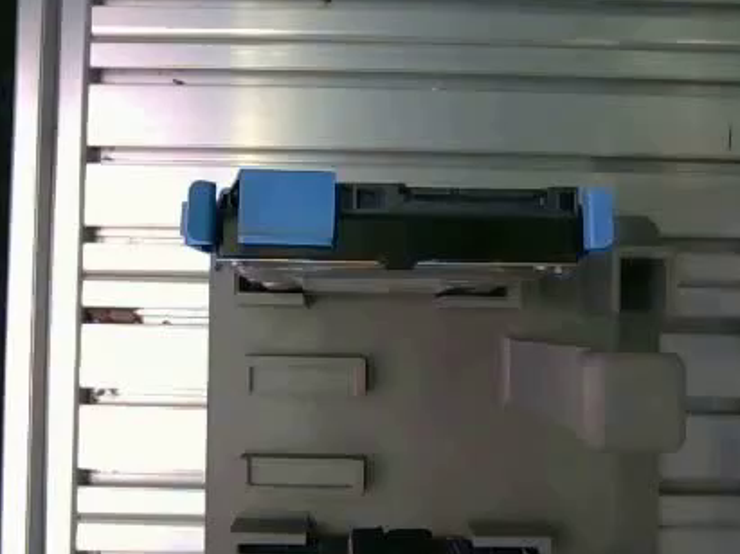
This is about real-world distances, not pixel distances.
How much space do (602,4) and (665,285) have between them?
0.489 ft

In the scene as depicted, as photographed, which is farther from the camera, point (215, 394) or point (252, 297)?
point (215, 394)

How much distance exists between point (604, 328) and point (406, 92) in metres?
0.150

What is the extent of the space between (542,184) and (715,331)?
0.112 meters

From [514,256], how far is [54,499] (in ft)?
0.869

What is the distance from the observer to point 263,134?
1.161 feet

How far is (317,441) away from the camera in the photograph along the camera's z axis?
33.7 centimetres

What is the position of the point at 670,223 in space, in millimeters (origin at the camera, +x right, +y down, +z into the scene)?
(148, -26, 358)

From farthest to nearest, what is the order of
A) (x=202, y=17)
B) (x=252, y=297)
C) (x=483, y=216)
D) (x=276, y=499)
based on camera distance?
(x=202, y=17)
(x=276, y=499)
(x=252, y=297)
(x=483, y=216)

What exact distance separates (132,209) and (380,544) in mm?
255

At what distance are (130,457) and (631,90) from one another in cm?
30.6

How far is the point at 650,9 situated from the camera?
365 mm

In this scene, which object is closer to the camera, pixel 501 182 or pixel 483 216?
pixel 483 216

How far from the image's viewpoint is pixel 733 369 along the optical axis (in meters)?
0.357

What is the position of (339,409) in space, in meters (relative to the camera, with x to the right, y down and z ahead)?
(-0.015, 0.063, 0.338)

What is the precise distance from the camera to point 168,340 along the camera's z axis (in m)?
0.346

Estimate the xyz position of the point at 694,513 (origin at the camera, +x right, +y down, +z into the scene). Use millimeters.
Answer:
(159, 116, 352)

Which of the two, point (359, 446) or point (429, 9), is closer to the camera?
point (359, 446)

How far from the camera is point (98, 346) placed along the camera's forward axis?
34.4cm

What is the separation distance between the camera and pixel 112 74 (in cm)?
35.5

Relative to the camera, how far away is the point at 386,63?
1.176 feet

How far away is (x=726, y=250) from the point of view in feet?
1.182

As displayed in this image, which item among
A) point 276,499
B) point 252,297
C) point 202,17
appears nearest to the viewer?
point 252,297
